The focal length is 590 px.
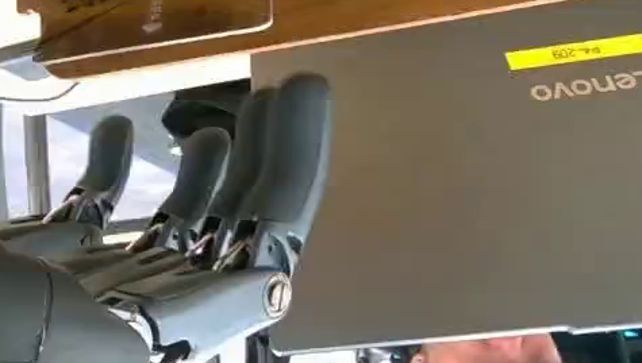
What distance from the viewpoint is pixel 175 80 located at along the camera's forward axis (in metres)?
0.57

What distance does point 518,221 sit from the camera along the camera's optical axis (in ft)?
0.94

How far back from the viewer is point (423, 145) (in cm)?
30.9

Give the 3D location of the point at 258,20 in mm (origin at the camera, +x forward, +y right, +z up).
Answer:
(119, -13, 33)

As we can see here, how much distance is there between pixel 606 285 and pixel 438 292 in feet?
0.23

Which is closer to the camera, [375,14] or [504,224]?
[375,14]

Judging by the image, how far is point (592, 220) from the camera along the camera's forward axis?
0.936 ft

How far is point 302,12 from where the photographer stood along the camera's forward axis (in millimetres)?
167

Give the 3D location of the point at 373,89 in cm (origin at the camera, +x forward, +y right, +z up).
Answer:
(32.6, 2.8, 5.1)

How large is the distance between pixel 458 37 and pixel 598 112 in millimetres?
80

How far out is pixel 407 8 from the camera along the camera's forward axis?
0.17 metres

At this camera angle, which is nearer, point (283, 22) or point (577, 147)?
point (283, 22)

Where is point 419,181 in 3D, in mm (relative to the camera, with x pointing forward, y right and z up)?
(300, 47, 1)

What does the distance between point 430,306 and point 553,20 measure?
17.5 centimetres

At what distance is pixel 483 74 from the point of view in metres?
0.32

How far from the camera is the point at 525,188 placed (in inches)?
11.60

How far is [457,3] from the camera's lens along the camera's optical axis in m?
0.16

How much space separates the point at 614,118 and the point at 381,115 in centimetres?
11.1

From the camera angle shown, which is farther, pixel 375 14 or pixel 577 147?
pixel 577 147

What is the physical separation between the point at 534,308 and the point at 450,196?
61mm

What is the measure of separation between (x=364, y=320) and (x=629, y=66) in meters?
0.19
